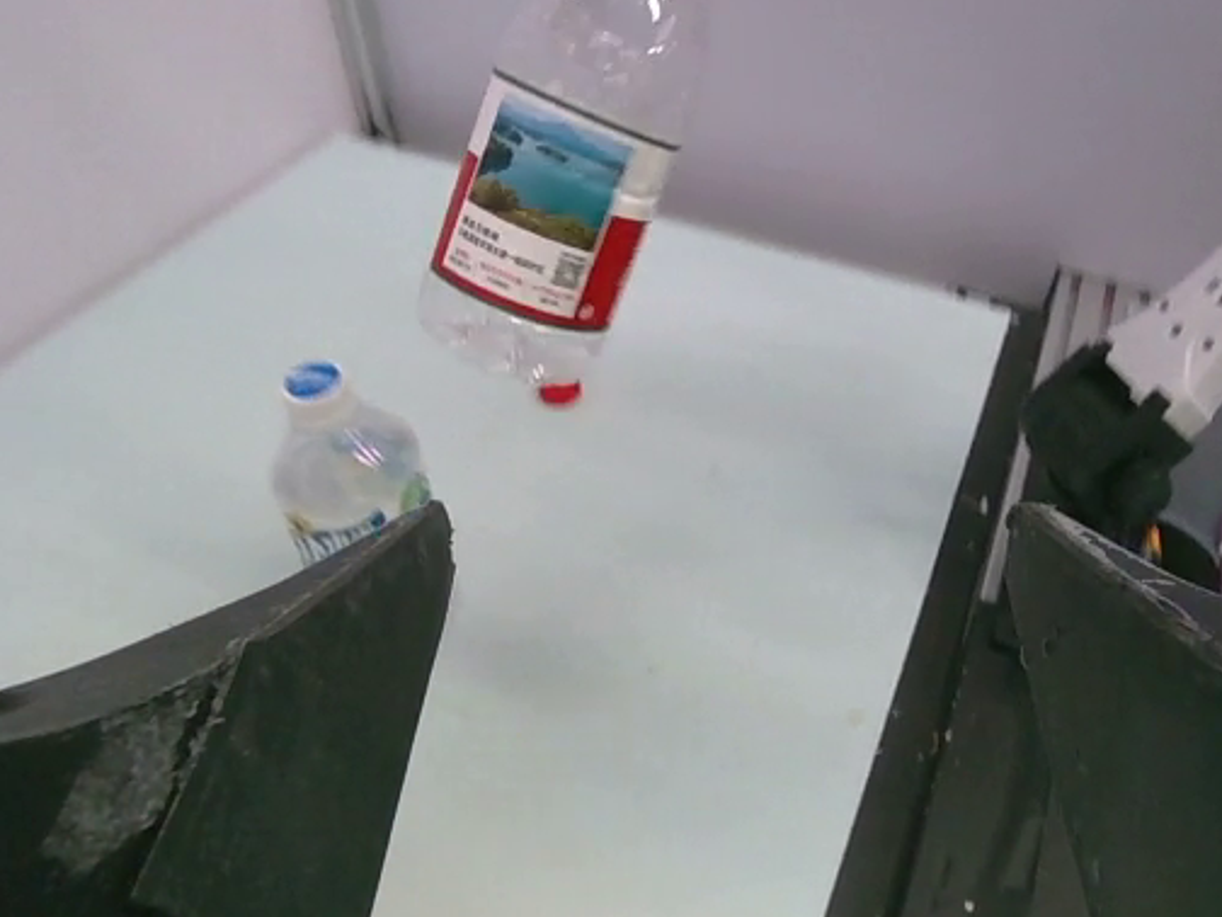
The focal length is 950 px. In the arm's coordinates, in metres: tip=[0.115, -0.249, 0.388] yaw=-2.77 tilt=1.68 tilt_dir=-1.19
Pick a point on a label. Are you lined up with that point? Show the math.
Label: pixel (554, 197)
Spot straight below the gripper: below the image
Error right in the image: about -0.052 m
Error up in the image: about 0.156 m
Image right, in the arm's axes = (cos(yaw), sin(yaw)) = (cos(-2.77), sin(-2.77)) = (-0.932, -0.363)
Image up, in the arm's axes = (-sin(yaw), cos(yaw)) = (0.363, -0.932)
Move = error right * image right + error up * image up = -0.052 * (-0.932, -0.363) + 0.156 * (0.363, -0.932) = (0.105, -0.127) m
Target = tip + move = (0.115, -0.249) + (0.105, -0.127) = (0.220, -0.376) m
Length of the move = sqrt(0.105^2 + (-0.127)^2) = 0.165 m
Lined up (within 0.02 m)? 0.165 >= 0.02, so no
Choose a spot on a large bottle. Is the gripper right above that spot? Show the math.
Large bottle: pixel (575, 137)
Spot straight below the gripper: below the image
Error right in the image: about -0.045 m
Error up in the image: about 0.162 m
Image right, in the arm's axes = (cos(yaw), sin(yaw)) = (cos(-2.77), sin(-2.77)) = (-0.932, -0.363)
Image up, in the arm's axes = (-sin(yaw), cos(yaw)) = (0.363, -0.932)
Move = error right * image right + error up * image up = -0.045 * (-0.932, -0.363) + 0.162 * (0.363, -0.932) = (0.101, -0.135) m
Target = tip + move = (0.115, -0.249) + (0.101, -0.135) = (0.216, -0.384) m
Length of the move = sqrt(0.101^2 + (-0.135)^2) = 0.169 m
Lined up (within 0.02 m)? 0.169 >= 0.02, so no
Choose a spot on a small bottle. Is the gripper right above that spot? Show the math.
Small bottle: pixel (350, 462)
Spot straight below the gripper: below the image
Error right in the image: about -0.176 m
Error up in the image: about 0.214 m
Image right, in the arm's axes = (cos(yaw), sin(yaw)) = (cos(-2.77), sin(-2.77)) = (-0.932, -0.363)
Image up, in the arm's axes = (-sin(yaw), cos(yaw)) = (0.363, -0.932)
Move = error right * image right + error up * image up = -0.176 * (-0.932, -0.363) + 0.214 * (0.363, -0.932) = (0.242, -0.136) m
Target = tip + move = (0.115, -0.249) + (0.242, -0.136) = (0.357, -0.385) m
Length of the move = sqrt(0.242^2 + (-0.136)^2) = 0.278 m
Lined up (within 0.02 m)? 0.278 >= 0.02, so no
